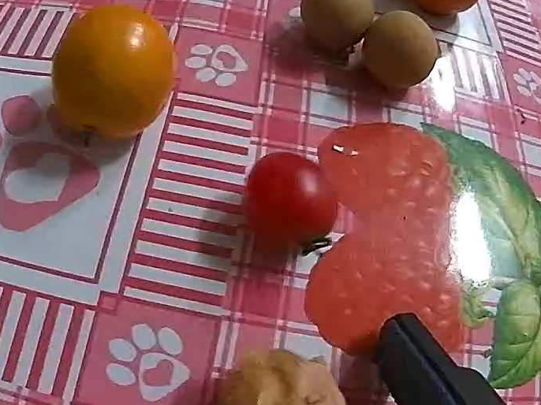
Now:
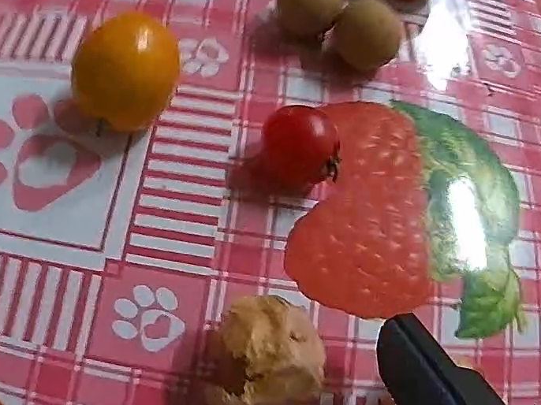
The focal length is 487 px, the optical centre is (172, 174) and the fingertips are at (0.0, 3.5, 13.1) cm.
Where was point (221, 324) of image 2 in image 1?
[229, 375]
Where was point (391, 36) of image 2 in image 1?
[424, 53]
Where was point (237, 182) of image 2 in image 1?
[254, 209]
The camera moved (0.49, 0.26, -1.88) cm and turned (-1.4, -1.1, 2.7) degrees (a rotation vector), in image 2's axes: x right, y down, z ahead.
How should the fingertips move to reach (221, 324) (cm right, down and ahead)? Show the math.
Match in image 1: (229, 375)
Lens distortion: too large to triangulate
Depth by eye ~ 11.7 cm
Right of the camera = (x - centre x) * depth / focal length = (221 - 172) * 11.7 / 487 = 1.2 cm
Down from the camera = (y - centre y) * depth / focal length = (324 - 174) * 11.7 / 487 = 3.6 cm
From the fingertips = (right, down, depth) - fingertips = (1.2, 3.6, 11.7) - (0.0, 3.5, 13.1) = (1.2, 0.1, -1.4) cm
Between the fingers? yes
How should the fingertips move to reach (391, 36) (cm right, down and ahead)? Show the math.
Match in image 1: (424, 53)
Lens distortion: too large to triangulate
Depth by eye ~ 15.2 cm
Right of the camera ~ 7.6 cm
Down from the camera ~ -4.8 cm
From the fingertips = (right, down, depth) - fingertips = (7.6, -4.8, 15.2) - (0.0, 3.5, 13.1) = (7.6, -8.3, 2.1) cm
Between the fingers? no
